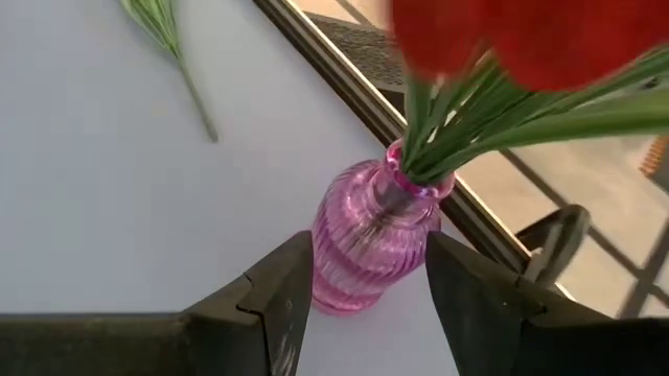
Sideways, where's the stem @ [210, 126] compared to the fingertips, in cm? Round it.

Roughly 11 centimeters left for the stem @ [210, 126].

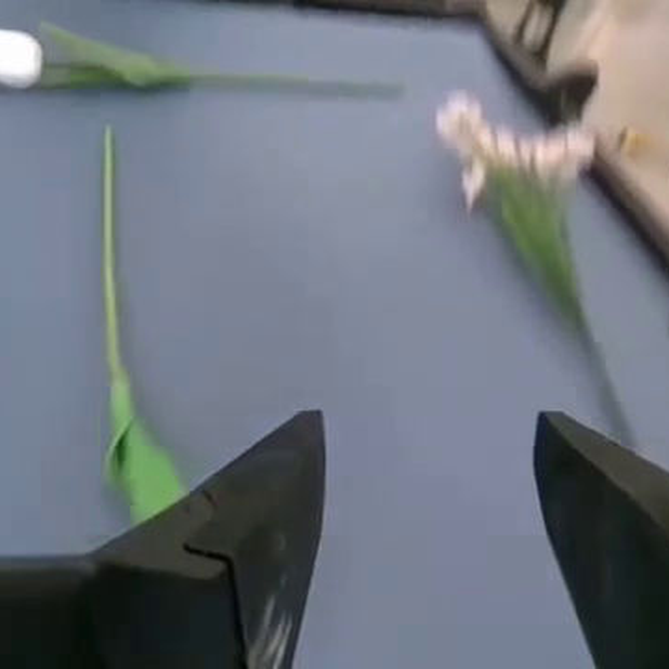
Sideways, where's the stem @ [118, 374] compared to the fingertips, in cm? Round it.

Roughly 13 centimeters left for the stem @ [118, 374].

